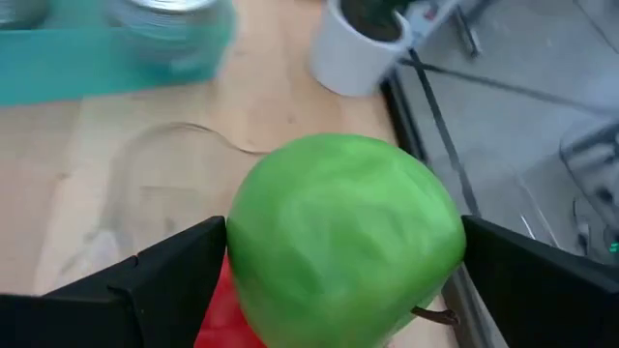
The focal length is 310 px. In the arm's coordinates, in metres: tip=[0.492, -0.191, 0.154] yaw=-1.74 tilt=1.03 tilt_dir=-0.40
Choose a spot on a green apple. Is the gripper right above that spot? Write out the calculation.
Green apple: at (344, 237)
Going straight down, the gripper lands at: (341, 230)
Gap right in the picture ~ -0.011 m
Gap up in the picture ~ -0.016 m
Picture right, in the arm's axes = (cos(yaw), sin(yaw)) = (cos(-1.74), sin(-1.74)) = (-0.168, -0.986)
Picture up, in the arm's axes = (-sin(yaw), cos(yaw)) = (0.986, -0.168)
Move = gap right * picture right + gap up * picture up = -0.011 * (-0.168, -0.986) + (-0.016) * (0.986, -0.168) = (-0.014, 0.014) m
Goal = tip + move = (0.492, -0.191) + (-0.014, 0.014) = (0.478, -0.177) m
Distance to move = sqrt((-0.014)**2 + 0.014**2) = 0.01980 m
Lined up (within 0.02 m)? 0.01980 < 0.02, so yes
